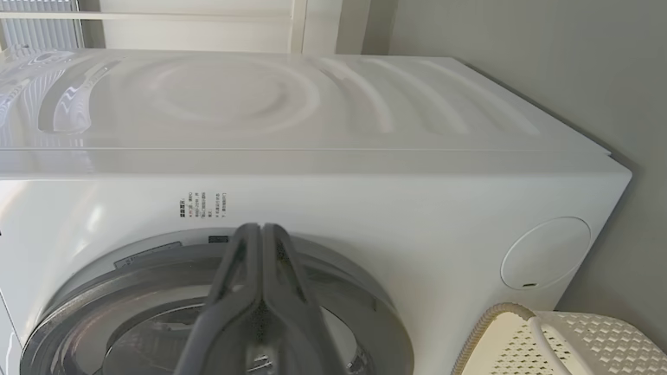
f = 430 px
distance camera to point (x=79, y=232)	35.5cm.
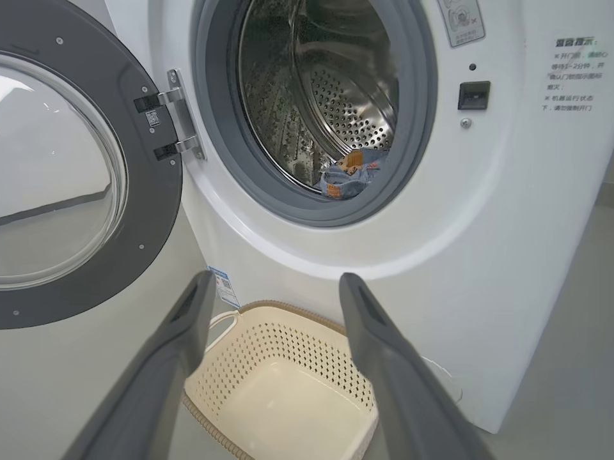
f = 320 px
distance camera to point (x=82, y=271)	43.4cm.
